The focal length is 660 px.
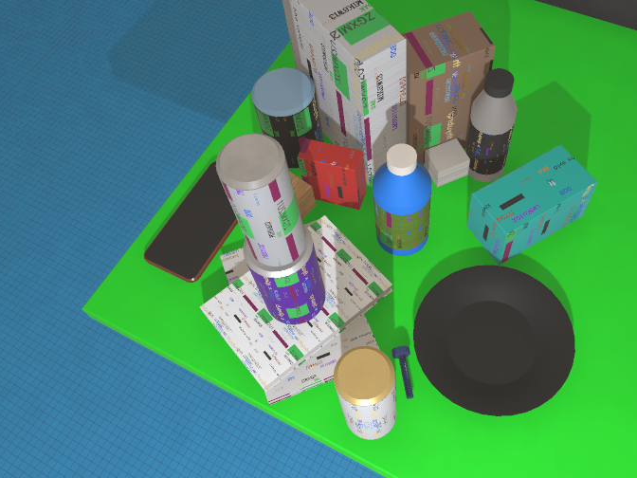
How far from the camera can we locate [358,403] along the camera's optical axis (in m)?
0.55

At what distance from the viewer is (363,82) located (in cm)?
65.7

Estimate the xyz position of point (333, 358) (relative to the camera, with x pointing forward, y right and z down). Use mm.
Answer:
(699, 16, 128)

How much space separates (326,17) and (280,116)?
0.417 ft

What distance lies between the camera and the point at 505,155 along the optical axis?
765 millimetres

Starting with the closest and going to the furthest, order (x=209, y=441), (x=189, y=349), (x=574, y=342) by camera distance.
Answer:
1. (x=574, y=342)
2. (x=189, y=349)
3. (x=209, y=441)

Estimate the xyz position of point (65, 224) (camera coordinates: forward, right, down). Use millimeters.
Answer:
(1667, -624, -36)

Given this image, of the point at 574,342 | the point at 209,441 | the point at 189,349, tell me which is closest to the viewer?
the point at 574,342

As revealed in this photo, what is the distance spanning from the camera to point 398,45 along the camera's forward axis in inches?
25.35

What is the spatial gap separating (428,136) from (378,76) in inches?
5.47

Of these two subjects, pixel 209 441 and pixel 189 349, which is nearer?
pixel 189 349

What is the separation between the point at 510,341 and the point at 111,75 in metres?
1.56

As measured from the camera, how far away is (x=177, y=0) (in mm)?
2036

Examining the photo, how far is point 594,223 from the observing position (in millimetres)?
752

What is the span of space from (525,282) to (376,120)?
0.792 feet

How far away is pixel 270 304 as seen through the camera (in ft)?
2.20

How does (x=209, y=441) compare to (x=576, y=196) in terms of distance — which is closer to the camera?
(x=576, y=196)

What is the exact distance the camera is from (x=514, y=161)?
808 mm

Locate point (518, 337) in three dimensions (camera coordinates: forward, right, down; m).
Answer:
(0.692, 0.215, 0.105)

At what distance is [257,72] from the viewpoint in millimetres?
1852

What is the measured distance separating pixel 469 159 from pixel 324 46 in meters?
0.22

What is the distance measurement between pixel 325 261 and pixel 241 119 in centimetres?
26.3
